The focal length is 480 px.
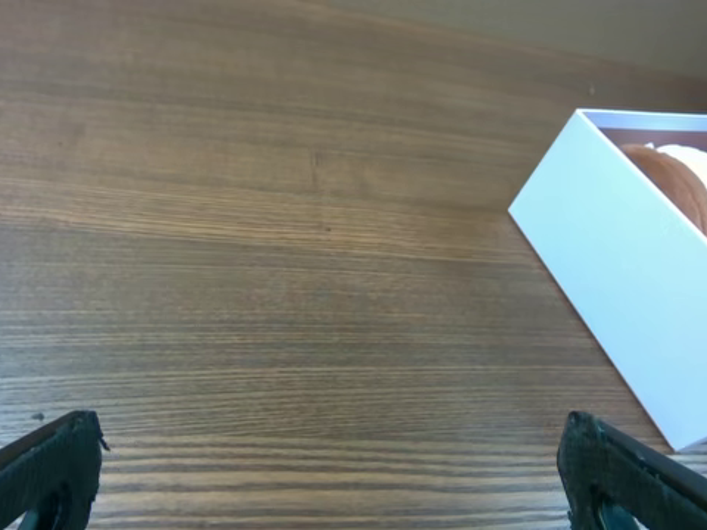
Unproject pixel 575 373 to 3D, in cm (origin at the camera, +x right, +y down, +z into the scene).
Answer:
(13.2, 6.5, 29.0)

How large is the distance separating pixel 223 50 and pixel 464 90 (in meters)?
0.24

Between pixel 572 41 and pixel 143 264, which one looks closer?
pixel 143 264

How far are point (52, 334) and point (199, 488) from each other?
103 millimetres

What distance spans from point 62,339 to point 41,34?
0.30m

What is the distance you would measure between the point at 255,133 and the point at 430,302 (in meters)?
0.19

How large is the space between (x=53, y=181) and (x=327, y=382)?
20.7 cm

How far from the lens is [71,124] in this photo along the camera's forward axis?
1.050 ft

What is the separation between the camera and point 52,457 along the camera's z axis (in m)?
0.08

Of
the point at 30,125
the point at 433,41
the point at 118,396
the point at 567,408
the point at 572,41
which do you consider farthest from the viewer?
the point at 572,41

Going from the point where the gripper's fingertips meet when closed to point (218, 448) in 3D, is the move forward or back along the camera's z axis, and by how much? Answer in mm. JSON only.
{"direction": "forward", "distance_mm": 115}

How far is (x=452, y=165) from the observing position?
40.2 centimetres

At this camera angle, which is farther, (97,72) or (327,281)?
(97,72)

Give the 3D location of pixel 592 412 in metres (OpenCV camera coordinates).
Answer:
(0.135, 0.084, 0.275)

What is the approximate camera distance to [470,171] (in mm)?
403

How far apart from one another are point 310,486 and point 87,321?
0.442 feet

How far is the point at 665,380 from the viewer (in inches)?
10.77

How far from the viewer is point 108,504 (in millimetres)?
185

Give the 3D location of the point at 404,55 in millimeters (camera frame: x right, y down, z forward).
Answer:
(55, -227, 519)

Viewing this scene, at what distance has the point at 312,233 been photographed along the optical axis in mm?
311

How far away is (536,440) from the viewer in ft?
0.83

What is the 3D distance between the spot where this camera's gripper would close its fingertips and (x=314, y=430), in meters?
0.14

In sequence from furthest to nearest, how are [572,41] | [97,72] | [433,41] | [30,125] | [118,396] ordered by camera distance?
[572,41]
[433,41]
[97,72]
[30,125]
[118,396]

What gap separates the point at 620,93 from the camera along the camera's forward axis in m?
0.60

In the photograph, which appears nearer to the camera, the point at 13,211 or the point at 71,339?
the point at 71,339

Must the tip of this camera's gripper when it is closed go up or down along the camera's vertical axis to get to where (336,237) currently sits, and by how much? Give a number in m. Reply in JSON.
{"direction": "up", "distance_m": 0.052}

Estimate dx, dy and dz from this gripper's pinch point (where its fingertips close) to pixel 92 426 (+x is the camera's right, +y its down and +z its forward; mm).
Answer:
(-46, -2, -3)
